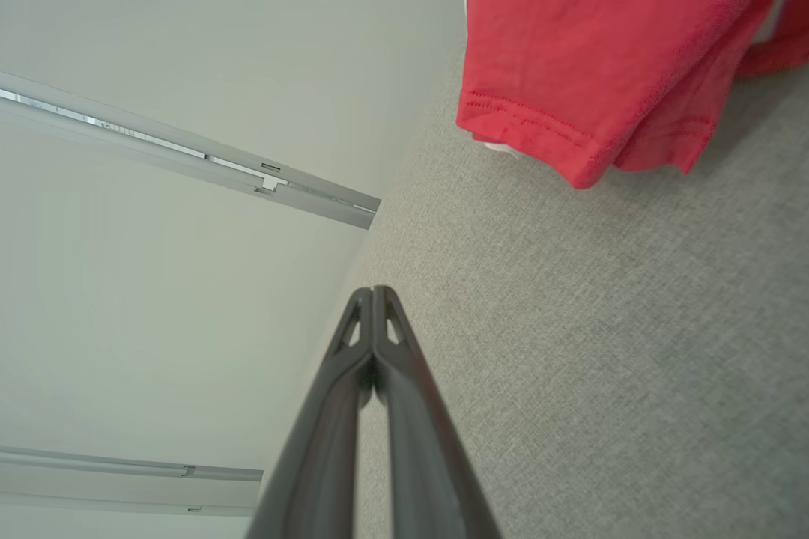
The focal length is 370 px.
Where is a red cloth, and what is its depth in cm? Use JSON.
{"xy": [596, 81], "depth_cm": 12.2}
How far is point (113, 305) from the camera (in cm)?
74.2
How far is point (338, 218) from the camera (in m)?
0.741
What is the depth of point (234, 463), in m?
1.020
